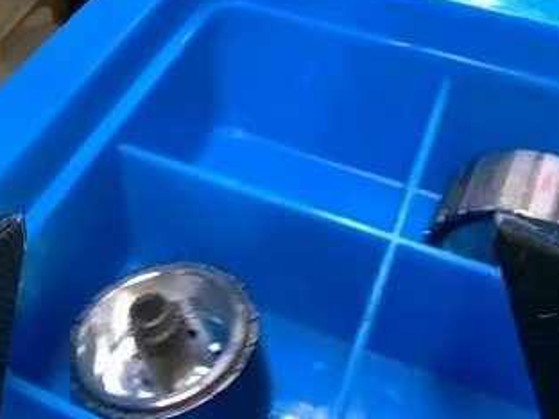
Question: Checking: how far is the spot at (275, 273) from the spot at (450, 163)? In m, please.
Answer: 0.053 m

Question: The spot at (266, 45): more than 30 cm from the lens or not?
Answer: nope

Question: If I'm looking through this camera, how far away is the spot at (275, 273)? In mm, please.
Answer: 142 mm

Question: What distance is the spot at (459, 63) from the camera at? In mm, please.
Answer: 156 mm

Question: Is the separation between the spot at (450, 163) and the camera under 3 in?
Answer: nope

